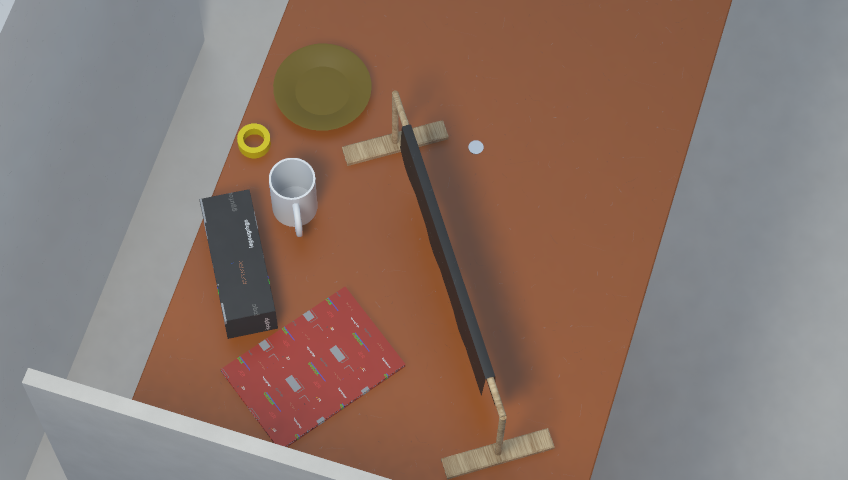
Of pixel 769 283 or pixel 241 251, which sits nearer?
pixel 241 251

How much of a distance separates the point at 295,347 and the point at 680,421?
3.346ft

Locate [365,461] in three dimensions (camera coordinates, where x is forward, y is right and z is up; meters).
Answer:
(3.041, -0.083, -0.316)

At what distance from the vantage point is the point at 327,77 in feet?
10.774

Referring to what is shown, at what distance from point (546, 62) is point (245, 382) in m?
0.694

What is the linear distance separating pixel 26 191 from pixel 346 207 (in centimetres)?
51.9

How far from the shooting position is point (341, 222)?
3190mm

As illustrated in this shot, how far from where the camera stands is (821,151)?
408.7 centimetres

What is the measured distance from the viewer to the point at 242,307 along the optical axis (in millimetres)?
3057

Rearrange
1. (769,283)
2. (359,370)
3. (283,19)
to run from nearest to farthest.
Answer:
(359,370) → (283,19) → (769,283)

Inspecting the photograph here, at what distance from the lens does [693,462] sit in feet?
12.578

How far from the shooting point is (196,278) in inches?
124.06

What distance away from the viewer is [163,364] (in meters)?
3.096

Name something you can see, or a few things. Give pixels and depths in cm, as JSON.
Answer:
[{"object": "book", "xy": [312, 368], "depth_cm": 308.7}, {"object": "mug", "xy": [293, 193], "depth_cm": 320.4}]

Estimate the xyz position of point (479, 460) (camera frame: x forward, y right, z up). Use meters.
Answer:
(3.031, 0.079, -0.313)

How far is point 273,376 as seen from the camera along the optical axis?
3081 millimetres

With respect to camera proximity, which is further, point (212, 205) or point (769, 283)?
point (769, 283)

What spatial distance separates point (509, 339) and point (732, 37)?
1.290 m
